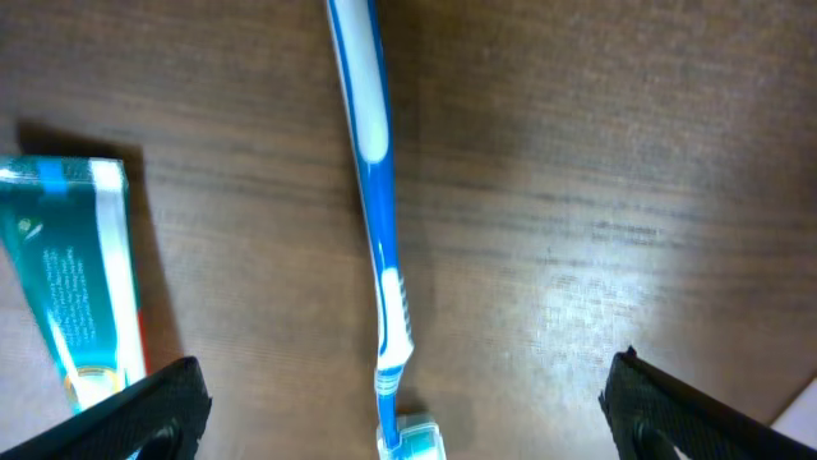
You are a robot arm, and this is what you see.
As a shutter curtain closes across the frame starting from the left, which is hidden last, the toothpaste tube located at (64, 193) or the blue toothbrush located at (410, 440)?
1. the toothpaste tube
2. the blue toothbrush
2
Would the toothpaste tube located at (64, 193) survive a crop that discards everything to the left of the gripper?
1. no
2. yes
1
